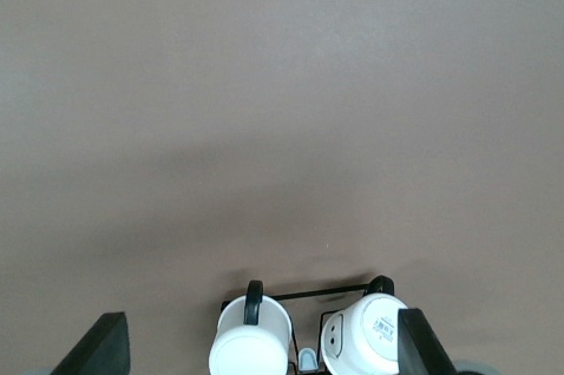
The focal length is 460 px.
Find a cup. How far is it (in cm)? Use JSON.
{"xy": [253, 337], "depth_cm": 43.0}
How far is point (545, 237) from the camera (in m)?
0.634
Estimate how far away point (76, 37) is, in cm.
58.0
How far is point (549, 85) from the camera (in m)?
0.598
